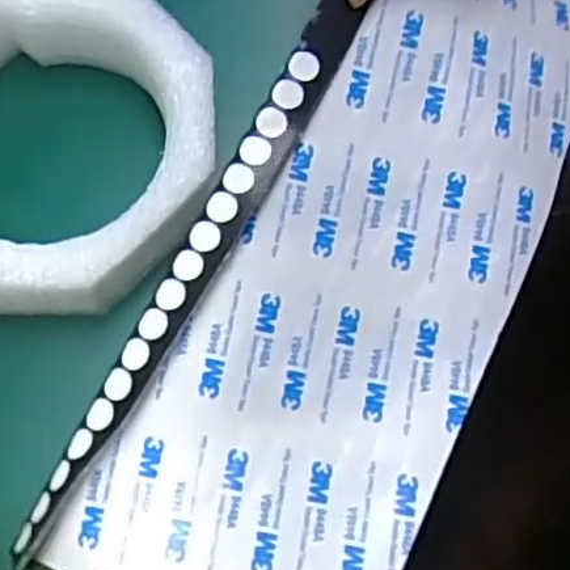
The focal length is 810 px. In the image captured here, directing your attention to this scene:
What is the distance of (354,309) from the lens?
27.4cm

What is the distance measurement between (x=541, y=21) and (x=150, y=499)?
22.0 cm

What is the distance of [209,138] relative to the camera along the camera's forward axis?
263mm

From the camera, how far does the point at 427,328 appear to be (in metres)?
0.279

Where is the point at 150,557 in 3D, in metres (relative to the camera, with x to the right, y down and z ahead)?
(-0.042, 0.084, 0.257)

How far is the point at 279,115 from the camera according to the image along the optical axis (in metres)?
0.259

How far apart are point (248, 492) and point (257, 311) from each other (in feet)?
0.188

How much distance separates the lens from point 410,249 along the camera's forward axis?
10.93 inches

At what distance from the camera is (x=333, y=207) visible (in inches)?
10.69

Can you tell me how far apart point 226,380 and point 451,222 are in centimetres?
9.3

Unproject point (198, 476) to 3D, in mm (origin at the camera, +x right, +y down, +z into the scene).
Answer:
(-28, 61, 264)

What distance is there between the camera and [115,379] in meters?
0.254

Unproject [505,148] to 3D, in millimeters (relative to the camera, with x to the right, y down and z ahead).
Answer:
(76, -48, 285)

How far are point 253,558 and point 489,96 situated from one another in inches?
6.79

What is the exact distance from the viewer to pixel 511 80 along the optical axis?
0.290 metres

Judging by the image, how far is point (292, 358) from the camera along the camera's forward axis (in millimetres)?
270

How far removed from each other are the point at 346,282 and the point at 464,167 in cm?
5.7

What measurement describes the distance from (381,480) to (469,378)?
0.045 metres
